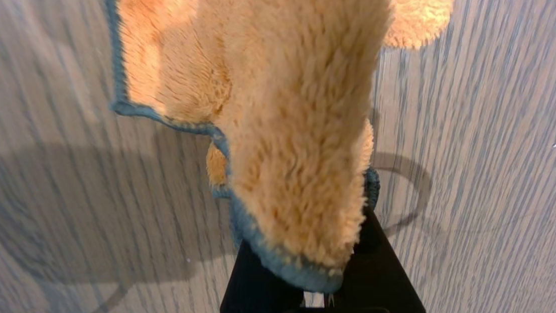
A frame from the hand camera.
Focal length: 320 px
> What is the true 3D distance from the spot at pixel (195, 198) to the spot at pixel (394, 186) (cm)?
9.3 cm
> Give me the depth of the spot at pixel (457, 183). Measure in cm.
14.9 cm
> Judge whether the spot at pixel (483, 11) lies more than 8 cm away from the camera.
Yes
